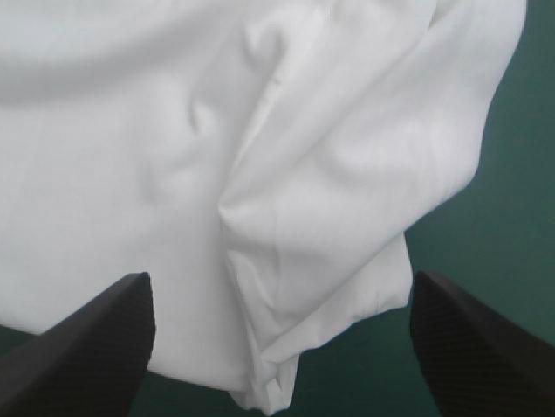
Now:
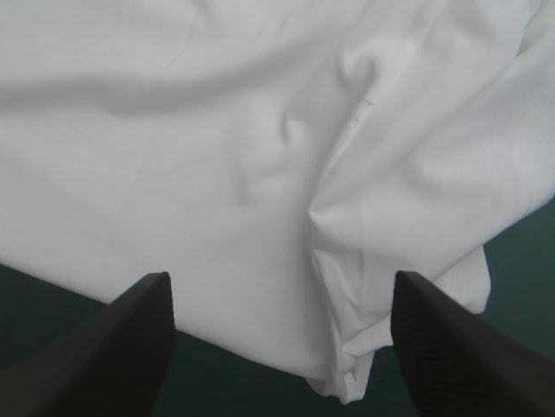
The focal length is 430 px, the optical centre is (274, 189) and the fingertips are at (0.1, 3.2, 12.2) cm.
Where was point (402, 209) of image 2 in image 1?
[317, 200]
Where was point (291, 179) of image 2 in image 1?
[203, 172]
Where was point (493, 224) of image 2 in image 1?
[410, 212]
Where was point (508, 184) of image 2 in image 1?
[425, 168]
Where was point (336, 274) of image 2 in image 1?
[251, 275]
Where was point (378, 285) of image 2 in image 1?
[295, 284]
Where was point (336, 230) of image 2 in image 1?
[248, 227]
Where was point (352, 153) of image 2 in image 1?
[263, 140]
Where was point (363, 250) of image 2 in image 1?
[277, 247]
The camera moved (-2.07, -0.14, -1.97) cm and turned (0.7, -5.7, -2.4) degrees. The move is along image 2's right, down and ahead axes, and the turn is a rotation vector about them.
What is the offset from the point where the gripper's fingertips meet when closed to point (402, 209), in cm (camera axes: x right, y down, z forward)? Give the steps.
Match in image 1: (317, 200)
Lens distortion: small
Without the rotation = (317, 200) rotated by (-0.7, 5.7, 2.4) degrees = (360, 208)
Shift in x = 360 − 402 = -42 px
Pixels from centre = 360 − 274 = 86 px
Depth = (focal length × move right − pixels from centre × move ahead) / shift = (430 × (-2.07) − 86 × (-1.97)) / (-42) = (-890.1 − (-169.42)) / (-42) = -720.68 / (-42) = 17.2 cm
Right of the camera = (x − centre x) × depth / focal length = (402 − 274) × 17.2 / 430 = 5.1 cm
Down from the camera = (y − centre y) × depth / focal length = (209 − 189) × 17.2 / 430 = 0.8 cm
Offset = (right, down, depth) − fingertips = (5.1, 0.8, 17.2) − (0.1, 3.2, 12.2) = (5.0, -2.4, 5.0) cm
Between the fingers? no
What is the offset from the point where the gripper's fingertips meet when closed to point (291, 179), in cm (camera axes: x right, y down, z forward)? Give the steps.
Match in image 1: (203, 172)
Lens distortion: small
Without the rotation = (203, 172) rotated by (-0.7, 5.7, 2.4) degrees = (247, 175)
Shift in x = 247 − 291 = -44 px
Pixels from centre = 247 − 274 = -27 px
Depth = (focal length × move right − pixels from centre × move ahead) / shift = (430 × (-2.07) − (-27) × (-1.97)) / (-44) = (-890.1 − 53.19) / (-44) = -943.29 / (-44) = 21.4 cm
Right of the camera = (x − centre x) × depth / focal length = (291 − 274) × 21.4 / 430 = 0.8 cm
Down from the camera = (y − centre y) × depth / focal length = (179 − 189) × 21.4 / 430 = -0.5 cm
Offset = (right, down, depth) − fingertips = (0.8, -0.5, 21.4) − (0.1, 3.2, 12.2) = (0.7, -3.7, 9.2) cm
Between the fingers? no
